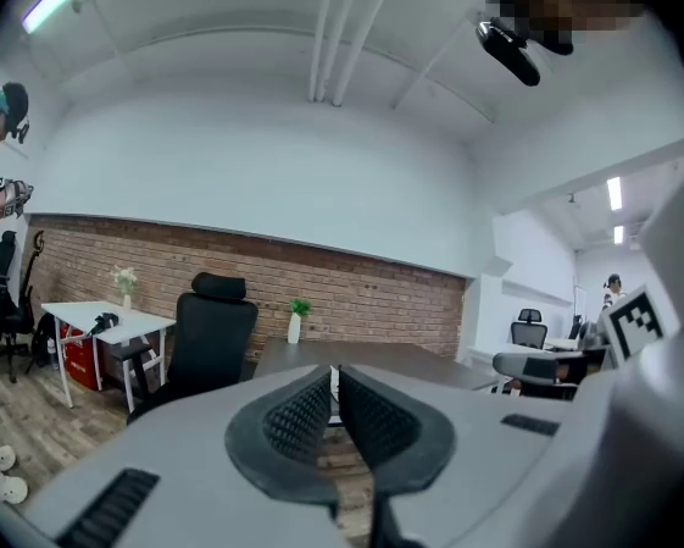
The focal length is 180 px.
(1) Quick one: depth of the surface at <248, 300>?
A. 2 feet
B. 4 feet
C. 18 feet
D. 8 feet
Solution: B. 4 feet
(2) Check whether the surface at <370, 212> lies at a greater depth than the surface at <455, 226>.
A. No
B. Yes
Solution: A. No
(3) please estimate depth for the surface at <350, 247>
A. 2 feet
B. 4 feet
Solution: B. 4 feet
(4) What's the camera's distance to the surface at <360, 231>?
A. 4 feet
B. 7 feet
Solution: A. 4 feet
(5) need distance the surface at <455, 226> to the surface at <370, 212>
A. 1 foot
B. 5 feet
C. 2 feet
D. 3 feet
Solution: D. 3 feet
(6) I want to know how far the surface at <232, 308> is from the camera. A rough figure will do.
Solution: 3 feet
